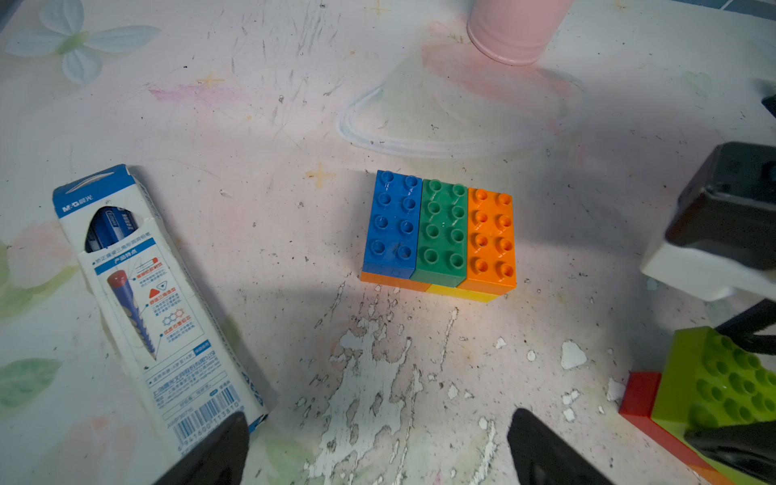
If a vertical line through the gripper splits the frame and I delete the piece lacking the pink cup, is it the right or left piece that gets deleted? left
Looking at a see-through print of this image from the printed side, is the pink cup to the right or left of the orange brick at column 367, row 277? right
